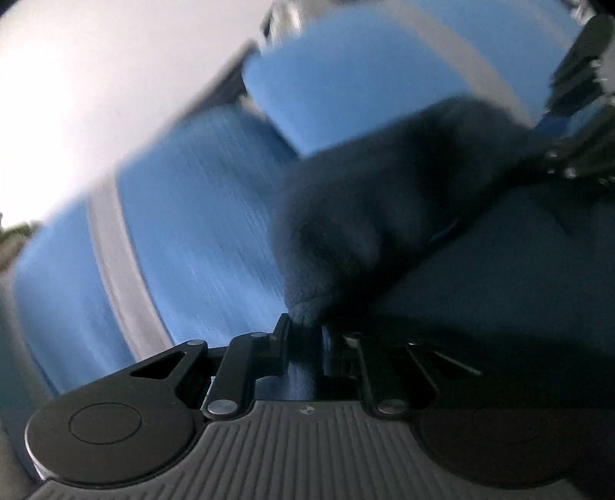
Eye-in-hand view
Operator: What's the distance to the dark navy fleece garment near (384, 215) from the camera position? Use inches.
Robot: 5 inches
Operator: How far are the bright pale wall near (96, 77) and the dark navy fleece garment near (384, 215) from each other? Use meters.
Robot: 0.83 meters
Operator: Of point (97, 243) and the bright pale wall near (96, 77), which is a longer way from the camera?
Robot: the bright pale wall near (96, 77)
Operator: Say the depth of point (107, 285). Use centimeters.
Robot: 23 centimeters
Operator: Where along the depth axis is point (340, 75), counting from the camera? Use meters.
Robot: 0.26 meters
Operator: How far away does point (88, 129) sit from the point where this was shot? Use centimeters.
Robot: 54 centimeters
